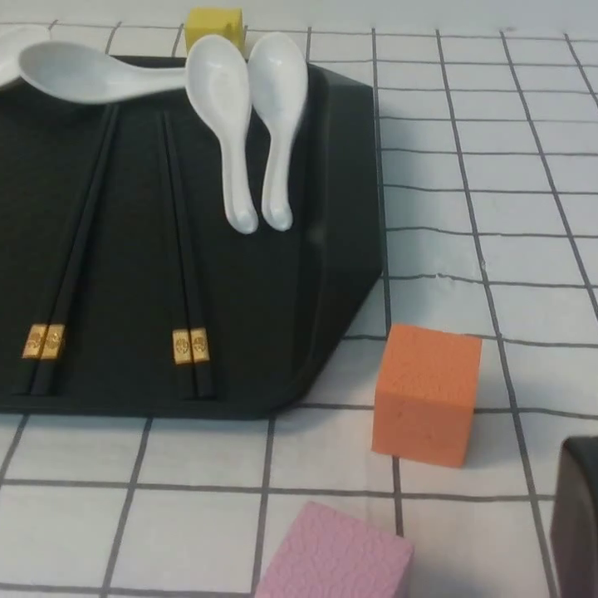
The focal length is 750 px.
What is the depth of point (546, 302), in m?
0.325
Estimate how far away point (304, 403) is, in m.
0.285
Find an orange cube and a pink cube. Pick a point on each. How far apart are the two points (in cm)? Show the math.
Orange cube: pixel (427, 393), depth ≈ 24.6 cm
Pink cube: pixel (335, 556), depth ≈ 20.8 cm
Offset across the image ≈ 5.2 cm
Depth offset = 24.6 − 20.8 = 3.8 cm
Straight-line distance = √(offset across the image² + depth offset²) = √(5.2² + 3.8²) = 6.4 cm
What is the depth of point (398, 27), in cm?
52.4
